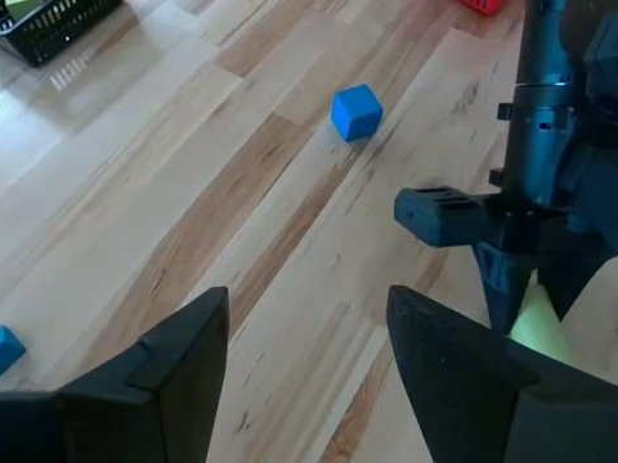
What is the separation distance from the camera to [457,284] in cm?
31.3

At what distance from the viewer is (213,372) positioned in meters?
0.086

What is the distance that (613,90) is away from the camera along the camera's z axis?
16.9cm

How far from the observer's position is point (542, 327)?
0.902 feet

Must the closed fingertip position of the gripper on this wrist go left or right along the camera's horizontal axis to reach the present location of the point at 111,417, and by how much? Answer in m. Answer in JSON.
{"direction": "left", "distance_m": 0.023}

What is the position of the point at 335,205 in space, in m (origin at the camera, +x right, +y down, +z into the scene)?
(0.020, -0.021, 0.336)

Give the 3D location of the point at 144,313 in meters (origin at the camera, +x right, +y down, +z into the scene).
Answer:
(-0.116, 0.058, 0.286)

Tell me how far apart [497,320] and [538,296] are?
0.099 ft

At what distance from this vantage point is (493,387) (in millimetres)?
65

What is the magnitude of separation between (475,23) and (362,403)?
1.279ft

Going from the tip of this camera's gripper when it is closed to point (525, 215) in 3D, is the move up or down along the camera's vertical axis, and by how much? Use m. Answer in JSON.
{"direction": "up", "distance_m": 0.029}

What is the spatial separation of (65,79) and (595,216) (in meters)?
0.426

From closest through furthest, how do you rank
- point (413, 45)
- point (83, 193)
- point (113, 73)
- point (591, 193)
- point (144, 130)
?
point (591, 193) → point (83, 193) → point (144, 130) → point (113, 73) → point (413, 45)

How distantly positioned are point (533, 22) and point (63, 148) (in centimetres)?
34.9

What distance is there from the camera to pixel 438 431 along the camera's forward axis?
0.271ft

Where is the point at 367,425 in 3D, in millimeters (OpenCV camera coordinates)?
(37, 123, 266)

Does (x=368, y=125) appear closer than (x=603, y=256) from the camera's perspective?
No

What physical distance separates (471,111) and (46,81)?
1.292ft

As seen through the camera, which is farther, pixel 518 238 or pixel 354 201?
pixel 354 201

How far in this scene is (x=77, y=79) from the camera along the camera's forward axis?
0.376 meters

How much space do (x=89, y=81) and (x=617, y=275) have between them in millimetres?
470

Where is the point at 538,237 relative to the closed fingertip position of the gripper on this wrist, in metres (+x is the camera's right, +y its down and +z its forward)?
(0.125, -0.017, 0.130)

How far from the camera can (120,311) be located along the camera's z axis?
0.934ft

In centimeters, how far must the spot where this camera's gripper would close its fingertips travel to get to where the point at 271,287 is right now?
19.5

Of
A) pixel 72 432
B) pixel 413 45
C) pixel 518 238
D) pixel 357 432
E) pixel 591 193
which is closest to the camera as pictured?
pixel 72 432

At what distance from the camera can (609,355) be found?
0.298 m

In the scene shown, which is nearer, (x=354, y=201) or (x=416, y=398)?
(x=416, y=398)
